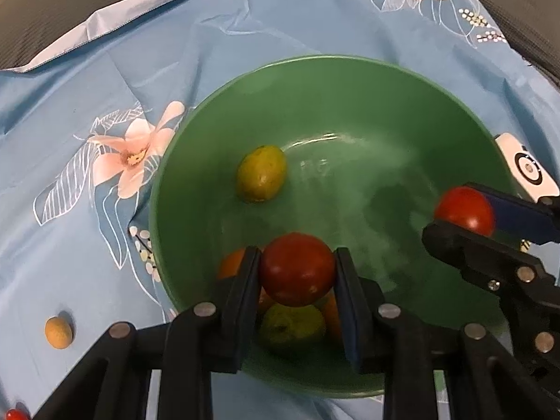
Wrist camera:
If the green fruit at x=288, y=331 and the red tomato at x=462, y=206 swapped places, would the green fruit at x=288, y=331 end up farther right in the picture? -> yes
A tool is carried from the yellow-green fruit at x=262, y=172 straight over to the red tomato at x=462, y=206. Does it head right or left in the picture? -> right
